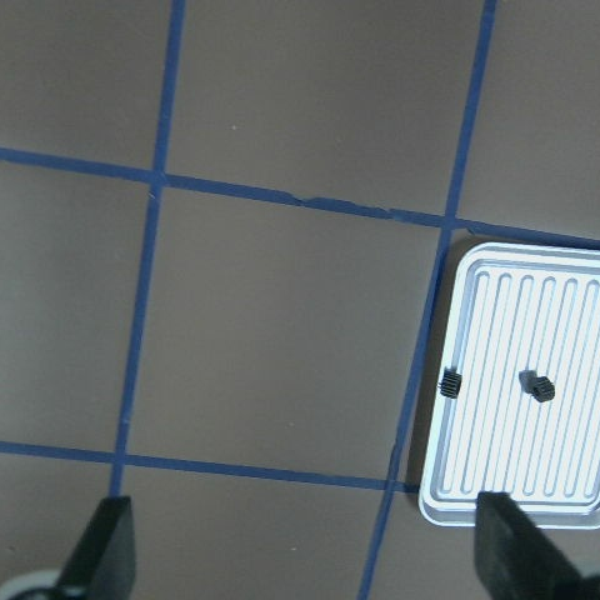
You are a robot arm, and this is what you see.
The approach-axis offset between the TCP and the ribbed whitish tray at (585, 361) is 349 millimeters.
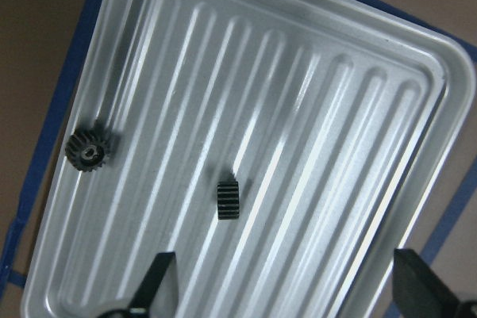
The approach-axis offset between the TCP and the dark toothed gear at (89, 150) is 49 millimeters.
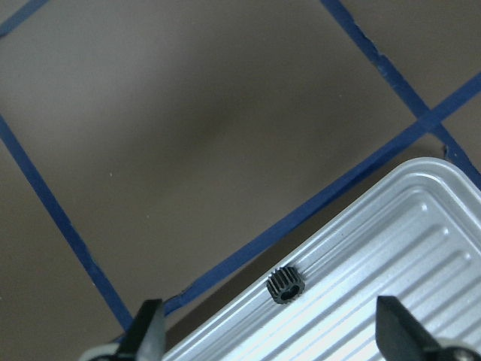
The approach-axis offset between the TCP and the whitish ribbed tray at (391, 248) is 62 millimeters.
